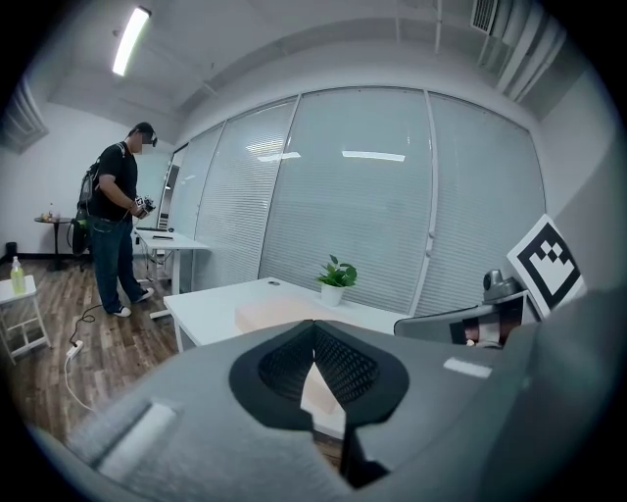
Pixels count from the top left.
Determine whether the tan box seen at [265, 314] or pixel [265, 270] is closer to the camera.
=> The tan box seen at [265, 314] is closest.
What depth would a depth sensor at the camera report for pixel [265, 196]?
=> Approximately 109.9 cm.
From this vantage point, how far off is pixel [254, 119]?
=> I'd estimate 123.0 cm.
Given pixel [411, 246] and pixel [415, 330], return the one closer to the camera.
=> Going with pixel [415, 330].
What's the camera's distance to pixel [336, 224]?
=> About 90.1 cm from the camera.
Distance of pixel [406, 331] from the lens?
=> Roughly 12.5 cm from the viewpoint.
